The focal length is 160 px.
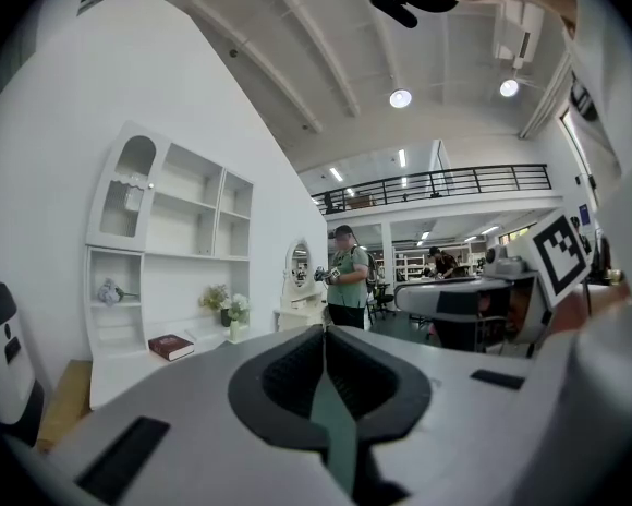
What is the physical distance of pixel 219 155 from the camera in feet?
3.97

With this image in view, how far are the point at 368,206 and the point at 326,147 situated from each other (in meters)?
2.72

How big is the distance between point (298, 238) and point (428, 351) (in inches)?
86.48

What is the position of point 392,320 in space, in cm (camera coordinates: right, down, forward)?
(174.4, 155.9, 343.6)

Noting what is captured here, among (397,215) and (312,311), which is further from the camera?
(397,215)

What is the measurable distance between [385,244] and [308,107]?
16.156 feet

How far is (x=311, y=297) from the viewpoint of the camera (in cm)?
213.9

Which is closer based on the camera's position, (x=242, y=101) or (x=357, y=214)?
(x=242, y=101)

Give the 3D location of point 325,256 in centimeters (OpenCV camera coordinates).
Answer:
(16.5, 7.0, 294.7)

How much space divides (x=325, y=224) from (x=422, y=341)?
266.5 centimetres

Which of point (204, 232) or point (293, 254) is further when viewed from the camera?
point (293, 254)

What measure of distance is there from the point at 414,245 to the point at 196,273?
253.43 inches

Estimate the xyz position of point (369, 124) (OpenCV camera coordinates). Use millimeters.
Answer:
(1800, -4340, 4510)

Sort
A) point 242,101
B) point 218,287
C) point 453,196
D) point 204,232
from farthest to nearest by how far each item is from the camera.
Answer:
point 453,196, point 242,101, point 218,287, point 204,232

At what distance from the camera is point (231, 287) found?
1.31m

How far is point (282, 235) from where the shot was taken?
1.97 m

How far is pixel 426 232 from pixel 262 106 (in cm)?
666.1

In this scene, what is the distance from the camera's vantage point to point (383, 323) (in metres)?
3.28

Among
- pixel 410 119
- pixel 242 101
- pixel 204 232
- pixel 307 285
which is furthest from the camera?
pixel 410 119

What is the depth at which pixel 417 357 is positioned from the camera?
2.27 inches

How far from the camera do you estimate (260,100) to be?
11.606 ft

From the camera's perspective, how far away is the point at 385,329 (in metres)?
2.93

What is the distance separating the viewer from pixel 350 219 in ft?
15.62
